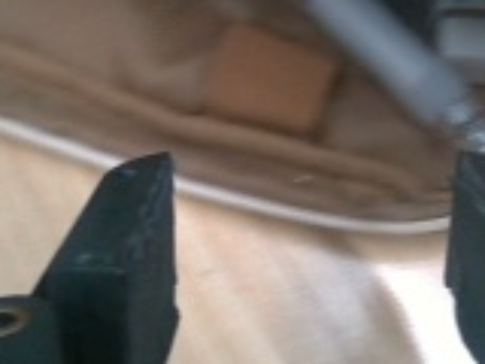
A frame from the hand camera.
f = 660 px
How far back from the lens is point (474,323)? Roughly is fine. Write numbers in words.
Three inches
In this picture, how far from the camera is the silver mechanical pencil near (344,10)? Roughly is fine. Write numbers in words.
Five inches
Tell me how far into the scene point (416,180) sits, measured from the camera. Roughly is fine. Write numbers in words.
Five inches
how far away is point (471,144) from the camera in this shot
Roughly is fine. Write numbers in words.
Five inches
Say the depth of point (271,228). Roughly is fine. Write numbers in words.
Six inches
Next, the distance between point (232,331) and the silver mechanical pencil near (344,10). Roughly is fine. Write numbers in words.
Three inches
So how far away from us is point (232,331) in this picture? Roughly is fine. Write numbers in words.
Five inches
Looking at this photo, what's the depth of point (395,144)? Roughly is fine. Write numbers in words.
Five inches
